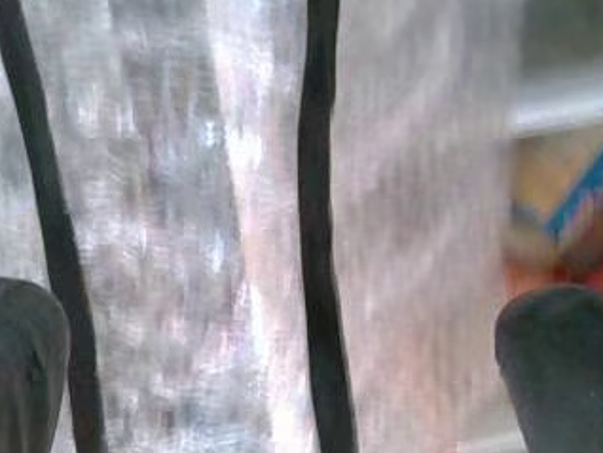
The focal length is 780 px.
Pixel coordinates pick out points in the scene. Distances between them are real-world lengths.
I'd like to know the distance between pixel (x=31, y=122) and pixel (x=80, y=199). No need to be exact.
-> 1 inch
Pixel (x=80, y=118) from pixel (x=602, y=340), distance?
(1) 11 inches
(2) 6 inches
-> 2
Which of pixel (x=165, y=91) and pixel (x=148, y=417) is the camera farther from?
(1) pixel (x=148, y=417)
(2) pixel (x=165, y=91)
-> 1
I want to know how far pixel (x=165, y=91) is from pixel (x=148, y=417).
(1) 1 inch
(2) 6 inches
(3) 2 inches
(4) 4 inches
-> 4
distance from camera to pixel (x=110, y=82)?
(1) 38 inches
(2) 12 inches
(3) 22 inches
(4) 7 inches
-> 4
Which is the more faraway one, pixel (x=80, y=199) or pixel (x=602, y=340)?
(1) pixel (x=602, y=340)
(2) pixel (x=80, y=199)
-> 2
